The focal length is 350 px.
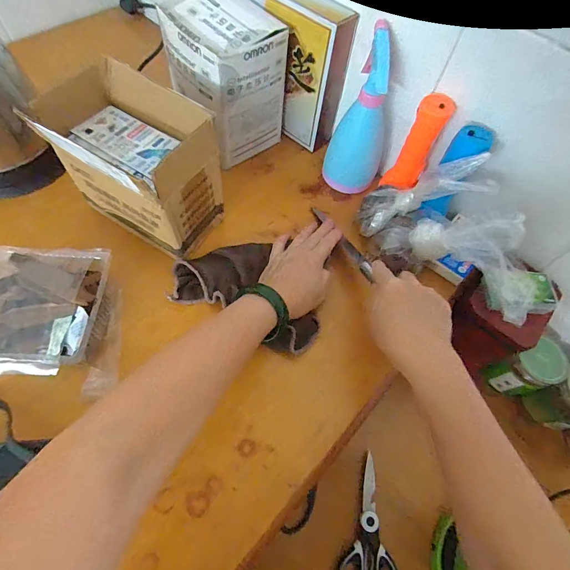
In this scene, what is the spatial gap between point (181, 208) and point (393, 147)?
1.090ft

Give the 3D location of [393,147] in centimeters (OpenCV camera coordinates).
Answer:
(16.3, -20.8, 52.9)

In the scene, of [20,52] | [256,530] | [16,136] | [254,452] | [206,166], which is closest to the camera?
[256,530]

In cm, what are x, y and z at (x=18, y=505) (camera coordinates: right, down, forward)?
(-14.1, 11.7, 18.6)

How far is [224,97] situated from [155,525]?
0.485 meters

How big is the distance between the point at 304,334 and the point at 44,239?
14.94 inches

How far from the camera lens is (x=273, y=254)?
0.469 metres

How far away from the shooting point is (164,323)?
42.7 centimetres

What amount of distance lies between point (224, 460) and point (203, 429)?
1.54 inches

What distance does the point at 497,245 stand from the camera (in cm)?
39.0

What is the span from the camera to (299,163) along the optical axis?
1.919 ft

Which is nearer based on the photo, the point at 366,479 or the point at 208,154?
the point at 208,154

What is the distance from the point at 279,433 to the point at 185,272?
0.227 meters

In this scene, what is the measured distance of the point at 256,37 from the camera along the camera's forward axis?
42.8cm

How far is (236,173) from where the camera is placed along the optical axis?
55.2 centimetres

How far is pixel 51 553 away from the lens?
0.175 metres

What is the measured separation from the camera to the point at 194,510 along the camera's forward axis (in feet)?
1.114

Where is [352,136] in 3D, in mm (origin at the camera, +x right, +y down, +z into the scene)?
(95, -209, 493)

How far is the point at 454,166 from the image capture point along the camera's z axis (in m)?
0.393

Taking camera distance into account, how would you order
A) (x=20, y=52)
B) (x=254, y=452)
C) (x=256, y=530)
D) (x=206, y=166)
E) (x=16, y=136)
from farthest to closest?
(x=20, y=52), (x=16, y=136), (x=206, y=166), (x=254, y=452), (x=256, y=530)

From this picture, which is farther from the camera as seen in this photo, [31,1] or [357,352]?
[31,1]

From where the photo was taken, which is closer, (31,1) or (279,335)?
(279,335)

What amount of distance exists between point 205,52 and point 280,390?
16.01 inches
